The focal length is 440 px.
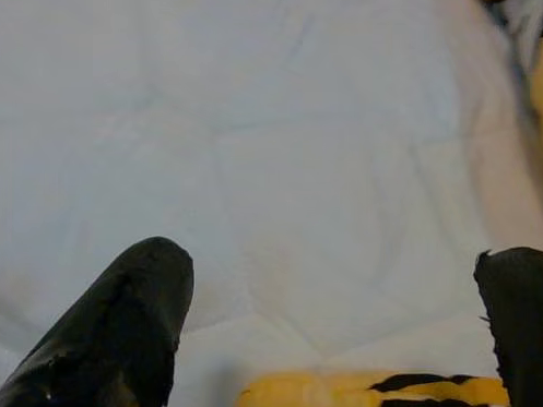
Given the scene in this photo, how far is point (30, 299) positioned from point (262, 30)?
211 millimetres

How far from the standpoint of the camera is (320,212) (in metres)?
0.231

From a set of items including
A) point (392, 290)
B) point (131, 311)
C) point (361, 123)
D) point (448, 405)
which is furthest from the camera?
point (361, 123)

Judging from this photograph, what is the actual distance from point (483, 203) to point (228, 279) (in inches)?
5.97

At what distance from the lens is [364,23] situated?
12.64 inches

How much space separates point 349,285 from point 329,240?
2.5 cm

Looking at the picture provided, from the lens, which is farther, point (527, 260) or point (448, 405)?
point (448, 405)

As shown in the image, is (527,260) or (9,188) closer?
(527,260)

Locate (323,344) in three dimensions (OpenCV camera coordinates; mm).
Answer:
(23, 63, 194)

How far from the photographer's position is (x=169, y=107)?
0.826 feet

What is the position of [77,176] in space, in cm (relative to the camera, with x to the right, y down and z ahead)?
(-9.4, -1.3, 22.2)

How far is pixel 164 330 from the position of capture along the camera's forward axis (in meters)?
0.081

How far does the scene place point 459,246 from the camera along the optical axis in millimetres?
233

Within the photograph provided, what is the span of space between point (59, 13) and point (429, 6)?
0.855 feet

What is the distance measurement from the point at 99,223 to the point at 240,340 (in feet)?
0.281

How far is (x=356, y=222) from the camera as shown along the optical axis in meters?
0.231

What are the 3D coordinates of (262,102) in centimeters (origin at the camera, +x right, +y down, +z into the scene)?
(-0.5, -5.9, 26.5)

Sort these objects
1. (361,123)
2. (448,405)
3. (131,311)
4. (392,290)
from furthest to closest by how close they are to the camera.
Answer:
(361,123) → (392,290) → (448,405) → (131,311)

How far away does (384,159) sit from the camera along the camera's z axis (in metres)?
0.257

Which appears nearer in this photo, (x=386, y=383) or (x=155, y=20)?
(x=386, y=383)

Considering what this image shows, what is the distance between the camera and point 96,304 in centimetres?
7.3

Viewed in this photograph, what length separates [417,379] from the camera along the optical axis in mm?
170

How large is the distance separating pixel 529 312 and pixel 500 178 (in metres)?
0.202
